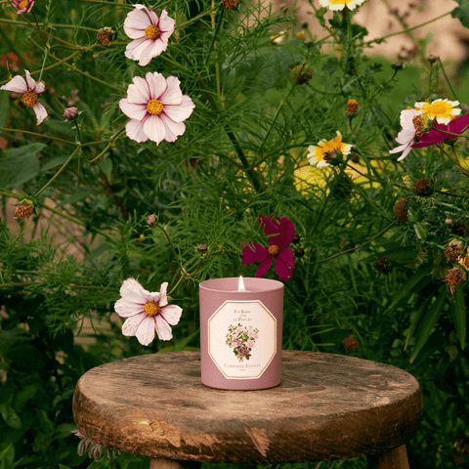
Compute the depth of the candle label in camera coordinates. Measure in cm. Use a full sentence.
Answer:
The camera's distance to the candle label comes out to 87.0 centimeters.
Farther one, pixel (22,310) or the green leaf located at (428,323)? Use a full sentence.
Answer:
From the camera's viewpoint, the farther of pixel (22,310) and the green leaf located at (428,323) is pixel (22,310).
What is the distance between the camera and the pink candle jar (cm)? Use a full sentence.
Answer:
From the viewpoint of this photo, the pink candle jar is 87.1 centimeters away.
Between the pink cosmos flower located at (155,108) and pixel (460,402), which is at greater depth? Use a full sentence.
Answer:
Looking at the pink cosmos flower located at (155,108) and pixel (460,402), the one further back is pixel (460,402).
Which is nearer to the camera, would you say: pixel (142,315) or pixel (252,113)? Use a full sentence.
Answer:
Of pixel (142,315) and pixel (252,113), the one in front from the camera's view is pixel (142,315).
